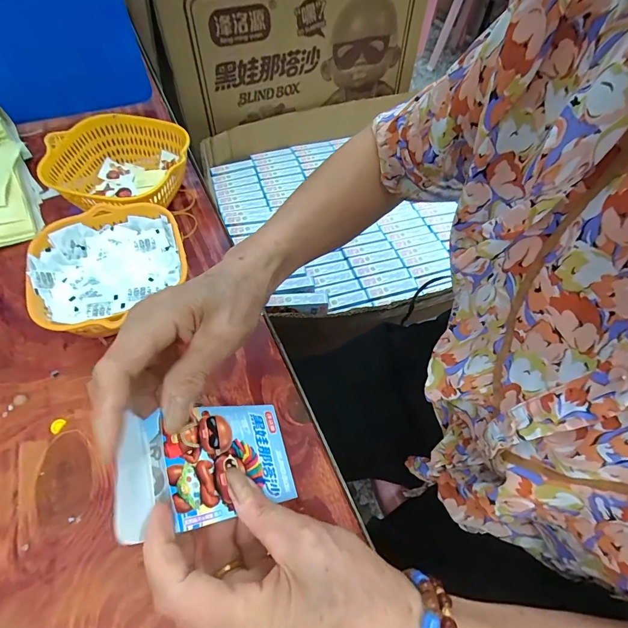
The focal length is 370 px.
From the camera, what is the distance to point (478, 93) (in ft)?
0.802

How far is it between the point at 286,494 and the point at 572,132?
262mm

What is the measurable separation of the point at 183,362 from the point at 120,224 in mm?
251

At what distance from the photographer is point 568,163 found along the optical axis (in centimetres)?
18.3

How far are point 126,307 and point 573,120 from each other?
360 millimetres

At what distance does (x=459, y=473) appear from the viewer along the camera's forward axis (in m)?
0.327

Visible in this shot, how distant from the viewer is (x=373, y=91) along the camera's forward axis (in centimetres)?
82.1

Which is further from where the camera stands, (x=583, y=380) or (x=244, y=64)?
(x=244, y=64)

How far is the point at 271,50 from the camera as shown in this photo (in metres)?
0.673

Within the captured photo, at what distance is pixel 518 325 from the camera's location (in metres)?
0.239

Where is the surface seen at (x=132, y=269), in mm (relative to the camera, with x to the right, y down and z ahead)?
(-182, -45, 368)

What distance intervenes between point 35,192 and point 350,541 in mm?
554

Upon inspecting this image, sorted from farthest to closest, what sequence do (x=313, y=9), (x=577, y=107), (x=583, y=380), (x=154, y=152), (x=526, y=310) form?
1. (x=313, y=9)
2. (x=154, y=152)
3. (x=526, y=310)
4. (x=583, y=380)
5. (x=577, y=107)

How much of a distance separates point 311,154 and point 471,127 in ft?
1.943

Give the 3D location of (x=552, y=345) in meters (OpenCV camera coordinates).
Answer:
(0.146, 0.019, 0.225)

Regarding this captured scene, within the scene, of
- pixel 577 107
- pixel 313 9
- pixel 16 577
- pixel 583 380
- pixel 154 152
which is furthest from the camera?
pixel 313 9

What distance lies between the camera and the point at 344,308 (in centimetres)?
59.9

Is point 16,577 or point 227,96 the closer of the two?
point 16,577

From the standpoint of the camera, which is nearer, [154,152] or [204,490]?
[204,490]

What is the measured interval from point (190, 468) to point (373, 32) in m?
0.868

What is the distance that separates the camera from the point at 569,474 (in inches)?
8.23

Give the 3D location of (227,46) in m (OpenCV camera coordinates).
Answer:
(-0.149, -0.459, 0.631)

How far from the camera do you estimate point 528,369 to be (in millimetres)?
240
